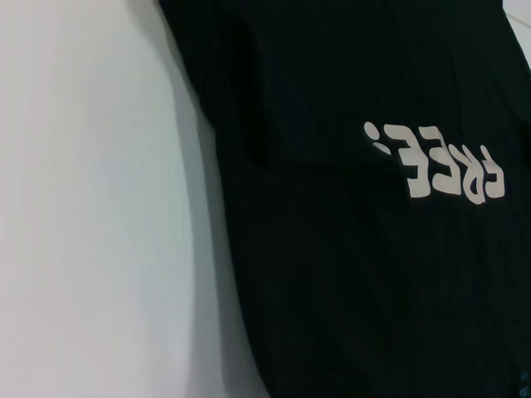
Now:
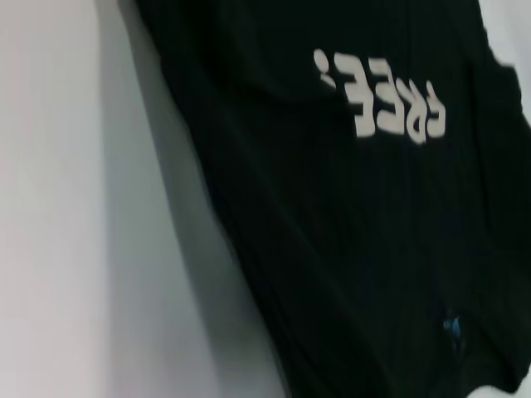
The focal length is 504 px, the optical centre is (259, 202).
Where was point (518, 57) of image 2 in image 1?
out of view
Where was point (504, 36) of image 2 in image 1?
out of view
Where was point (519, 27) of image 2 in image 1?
out of view
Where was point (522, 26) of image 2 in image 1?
out of view
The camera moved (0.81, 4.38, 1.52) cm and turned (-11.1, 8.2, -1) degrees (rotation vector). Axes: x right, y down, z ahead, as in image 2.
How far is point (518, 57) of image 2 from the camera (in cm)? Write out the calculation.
In image 1: out of view, so can't triangulate
Depth by eye ≈ 66.5 cm
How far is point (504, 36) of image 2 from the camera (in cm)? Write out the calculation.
In image 1: out of view, so can't triangulate
Depth by eye ≈ 63.0 cm
